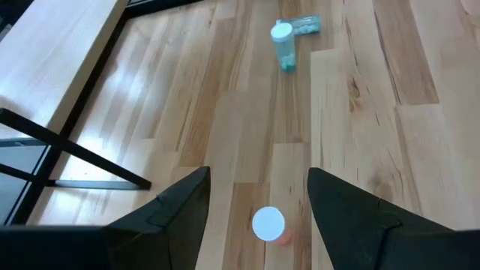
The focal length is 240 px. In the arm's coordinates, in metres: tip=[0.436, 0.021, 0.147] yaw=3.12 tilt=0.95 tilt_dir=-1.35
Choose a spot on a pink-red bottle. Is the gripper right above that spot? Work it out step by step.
Pink-red bottle: at (268, 226)
Spot straight below the gripper: (304, 237)
Offset right in the image ~ -0.021 m
Offset up in the image ~ 0.001 m
Image right, in the arm's axes = (cos(yaw), sin(yaw)) = (cos(3.12), sin(3.12)) = (-1.000, 0.022)
Image up, in the arm's axes = (-sin(yaw), cos(yaw)) = (-0.022, -1.000)
Move = offset right * image right + offset up * image up = -0.021 * (-1.000, 0.022) + 0.001 * (-0.022, -1.000) = (0.021, -0.001) m
Goal = tip + move = (0.436, 0.021) + (0.021, -0.001) = (0.457, 0.020) m
Length of the move = sqrt(0.021**2 + (-0.001)**2) = 0.021 m
Lined up (within 0.02 m)? 0.021 >= 0.02, so no
